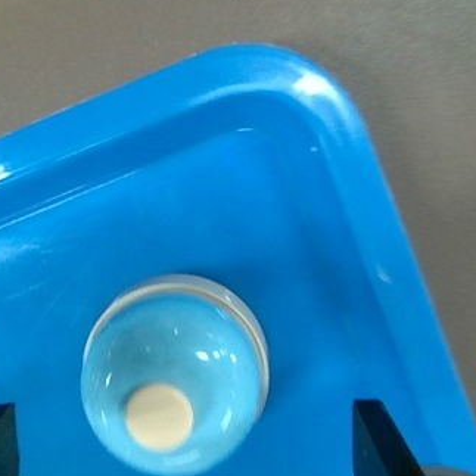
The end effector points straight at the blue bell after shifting 0.3 centimetres to the left and 0.4 centimetres up.
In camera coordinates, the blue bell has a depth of 16.6 centimetres.
